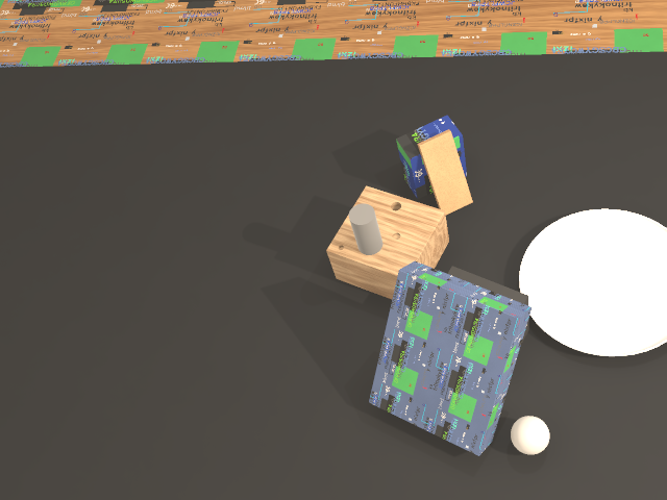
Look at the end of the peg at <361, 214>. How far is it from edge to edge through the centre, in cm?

~3.0 cm

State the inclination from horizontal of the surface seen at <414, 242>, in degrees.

~0°

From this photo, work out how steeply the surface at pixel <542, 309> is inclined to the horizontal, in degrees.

~18°

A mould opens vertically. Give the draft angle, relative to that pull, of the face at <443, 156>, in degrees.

~25°

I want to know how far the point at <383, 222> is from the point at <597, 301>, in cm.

~26.3 cm

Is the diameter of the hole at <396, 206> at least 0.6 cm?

yes

